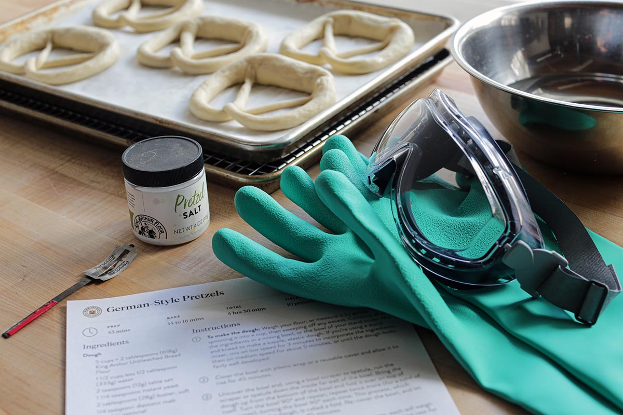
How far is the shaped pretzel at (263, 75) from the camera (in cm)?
92.0
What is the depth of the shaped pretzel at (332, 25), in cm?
108.0
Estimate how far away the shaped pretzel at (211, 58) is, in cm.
109.2
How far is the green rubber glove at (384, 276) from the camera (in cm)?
55.0
